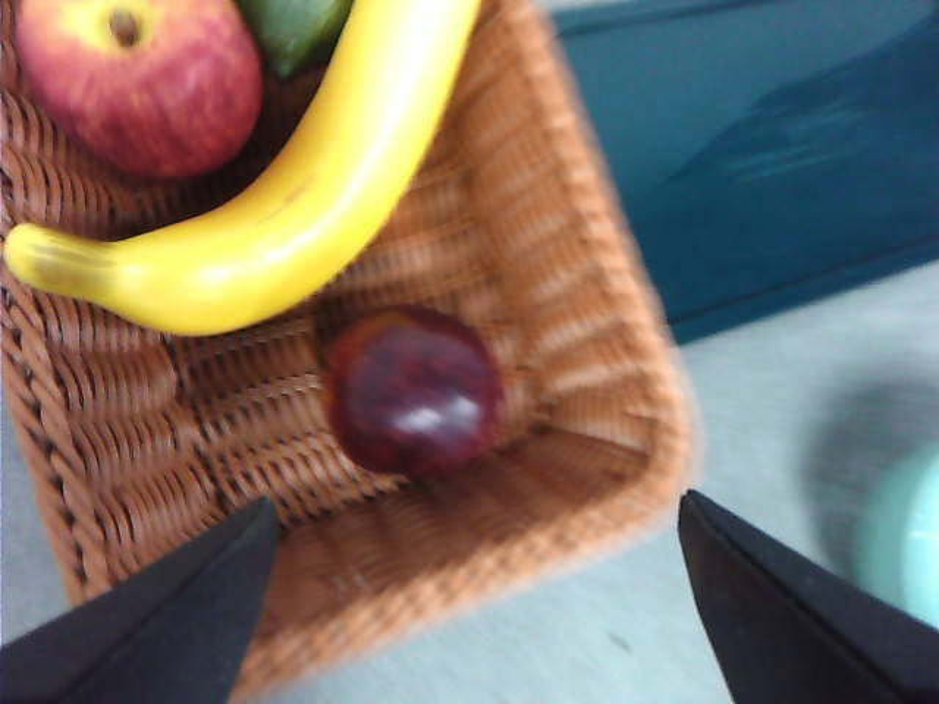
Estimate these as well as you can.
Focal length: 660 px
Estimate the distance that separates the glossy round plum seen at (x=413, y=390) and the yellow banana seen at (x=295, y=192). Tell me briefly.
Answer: About 8.0 cm, straight-line.
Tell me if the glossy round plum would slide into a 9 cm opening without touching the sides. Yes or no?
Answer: yes
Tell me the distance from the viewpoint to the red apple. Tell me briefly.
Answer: Looks like 19.6 cm.
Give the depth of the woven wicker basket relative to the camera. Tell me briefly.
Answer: Close to 24.2 cm.
